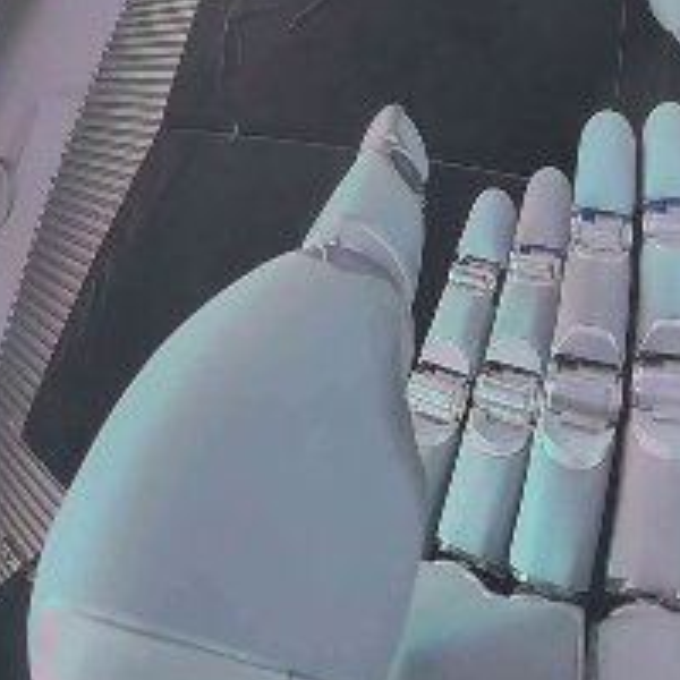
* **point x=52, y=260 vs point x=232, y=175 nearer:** Point x=232, y=175
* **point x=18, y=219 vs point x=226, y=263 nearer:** Point x=226, y=263
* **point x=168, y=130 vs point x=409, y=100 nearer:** Point x=409, y=100
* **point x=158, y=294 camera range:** 0.926 metres
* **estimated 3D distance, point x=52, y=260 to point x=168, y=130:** 0.478 metres
